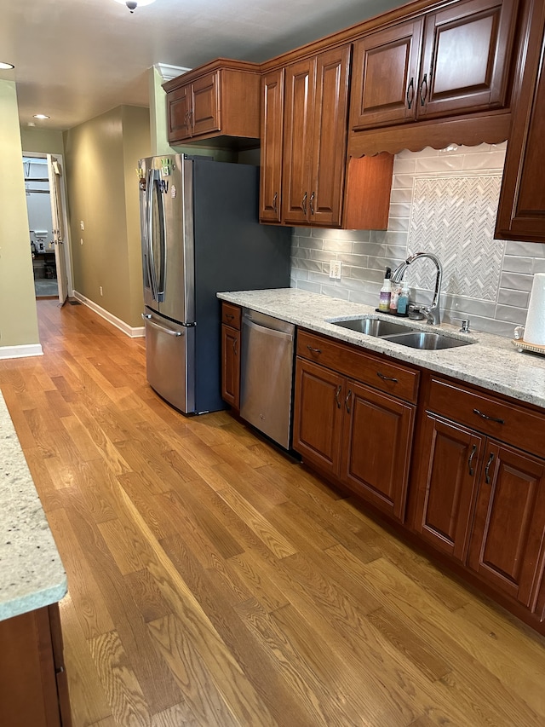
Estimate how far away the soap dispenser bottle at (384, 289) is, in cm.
291.4
